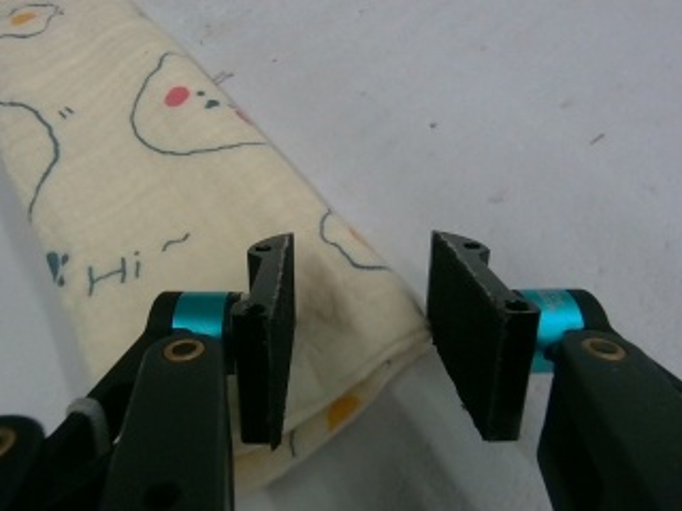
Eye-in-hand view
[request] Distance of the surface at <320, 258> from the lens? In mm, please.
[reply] 100
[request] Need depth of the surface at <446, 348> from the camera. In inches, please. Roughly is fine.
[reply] 3
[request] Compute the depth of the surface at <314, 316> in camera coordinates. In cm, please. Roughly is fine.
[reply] 9
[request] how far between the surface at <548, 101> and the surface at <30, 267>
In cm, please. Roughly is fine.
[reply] 17
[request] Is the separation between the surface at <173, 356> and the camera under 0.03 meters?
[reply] no
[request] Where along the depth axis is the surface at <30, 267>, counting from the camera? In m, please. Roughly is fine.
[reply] 0.14
